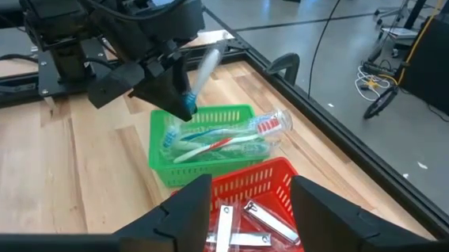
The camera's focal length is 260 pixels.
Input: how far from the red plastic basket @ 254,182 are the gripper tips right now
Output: 22.2 cm
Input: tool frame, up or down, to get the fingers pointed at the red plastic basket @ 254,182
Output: down
